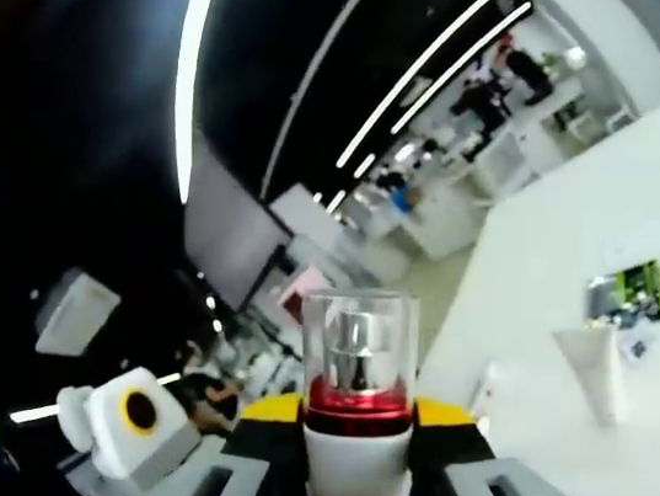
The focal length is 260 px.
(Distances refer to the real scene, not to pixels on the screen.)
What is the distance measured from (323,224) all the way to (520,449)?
4.767 m

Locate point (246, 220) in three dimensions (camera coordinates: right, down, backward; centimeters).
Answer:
(-19.1, -6.4, -57.3)

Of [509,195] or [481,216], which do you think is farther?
[481,216]

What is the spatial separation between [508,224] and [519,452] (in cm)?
74.2

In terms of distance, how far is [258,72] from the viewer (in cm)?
220.3

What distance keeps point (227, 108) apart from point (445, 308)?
298.5 cm

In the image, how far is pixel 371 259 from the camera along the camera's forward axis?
3.975 meters

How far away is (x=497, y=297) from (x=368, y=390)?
0.597m

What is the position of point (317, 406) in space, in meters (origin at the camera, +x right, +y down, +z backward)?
(-0.005, 0.052, -0.075)

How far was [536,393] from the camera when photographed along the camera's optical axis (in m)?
0.248

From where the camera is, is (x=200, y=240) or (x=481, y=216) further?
(x=481, y=216)

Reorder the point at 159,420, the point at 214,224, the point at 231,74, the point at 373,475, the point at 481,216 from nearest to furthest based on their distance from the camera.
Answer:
1. the point at 373,475
2. the point at 159,420
3. the point at 214,224
4. the point at 231,74
5. the point at 481,216

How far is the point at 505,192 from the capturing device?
1.449 m

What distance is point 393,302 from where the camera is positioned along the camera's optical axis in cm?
7.8

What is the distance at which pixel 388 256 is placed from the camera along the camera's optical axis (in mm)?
3859

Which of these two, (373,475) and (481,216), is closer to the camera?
(373,475)

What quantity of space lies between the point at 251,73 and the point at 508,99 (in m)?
3.206

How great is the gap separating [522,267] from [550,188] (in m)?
0.384

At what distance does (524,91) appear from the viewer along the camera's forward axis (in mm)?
2262

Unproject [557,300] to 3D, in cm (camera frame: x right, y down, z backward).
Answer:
(41.7, 8.6, -34.0)

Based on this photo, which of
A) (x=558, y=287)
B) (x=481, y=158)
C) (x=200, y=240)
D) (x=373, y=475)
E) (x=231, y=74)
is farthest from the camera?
(x=231, y=74)

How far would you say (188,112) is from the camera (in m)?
1.546

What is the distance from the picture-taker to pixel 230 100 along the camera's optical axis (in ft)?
7.497
